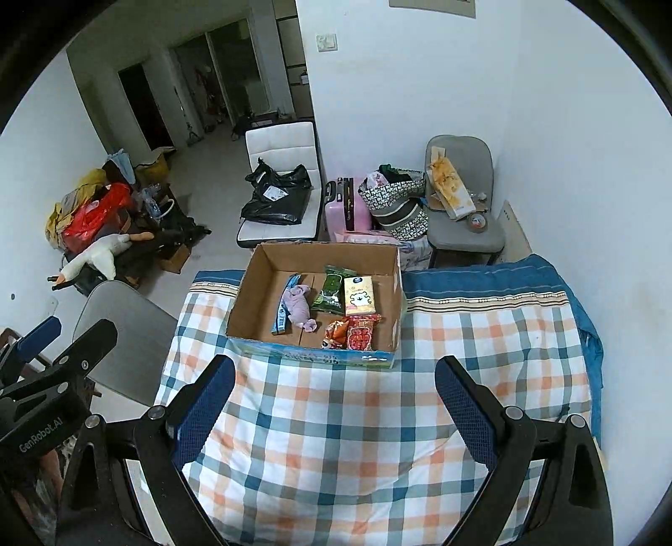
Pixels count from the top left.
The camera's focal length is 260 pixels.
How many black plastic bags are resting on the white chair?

There is one black bag on the white chair.

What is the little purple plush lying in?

It is lying in the open cardboard box on the table.

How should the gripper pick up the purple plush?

Close gently around the middle of its soft body and lift it straight up so it doesn't snag on the items beside it.

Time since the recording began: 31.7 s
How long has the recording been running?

The recording has been running for 31.7 s.

What is the true 3D distance from the lilac soft toy at (x=297, y=305) to the spot at (x=252, y=289)?

Around 11.8 centimetres

